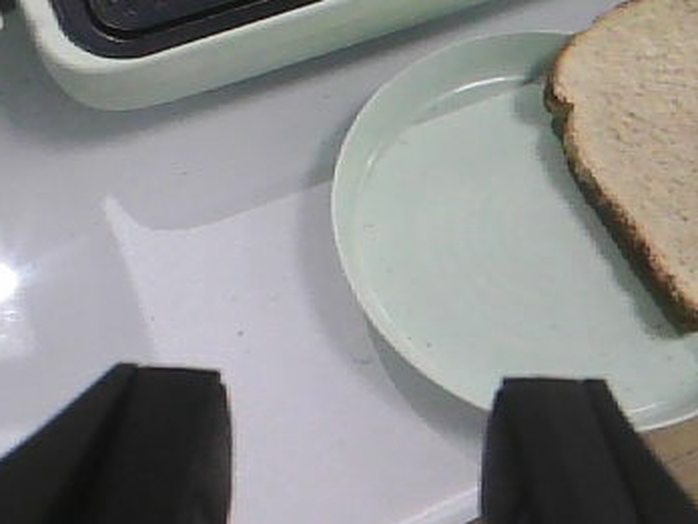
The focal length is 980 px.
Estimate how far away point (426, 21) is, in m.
0.434
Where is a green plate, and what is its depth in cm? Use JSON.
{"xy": [480, 262], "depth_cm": 39.5}
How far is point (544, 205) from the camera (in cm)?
41.1
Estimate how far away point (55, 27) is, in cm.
37.9
